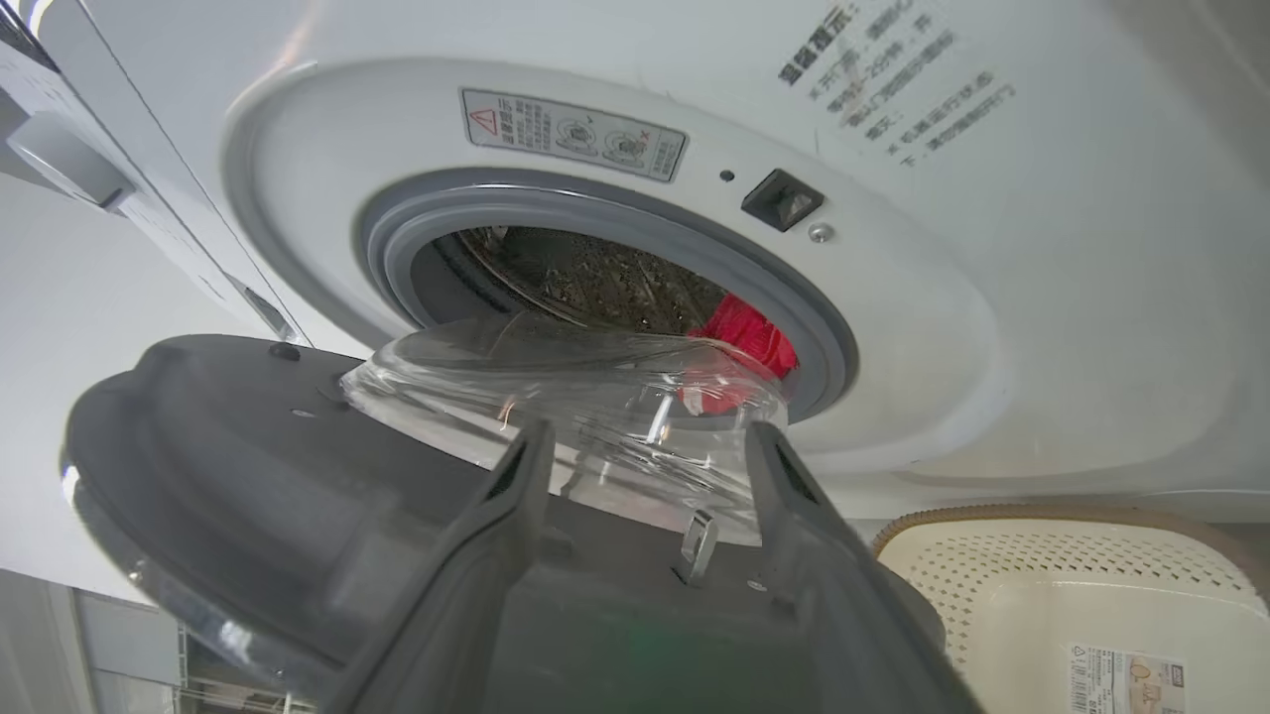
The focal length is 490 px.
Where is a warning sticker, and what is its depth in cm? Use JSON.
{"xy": [574, 134], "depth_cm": 16.9}
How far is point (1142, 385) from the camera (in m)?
0.20
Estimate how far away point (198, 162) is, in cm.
21.1
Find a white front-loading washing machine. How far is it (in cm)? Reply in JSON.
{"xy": [992, 249], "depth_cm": 14.8}
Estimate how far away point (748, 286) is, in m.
0.22
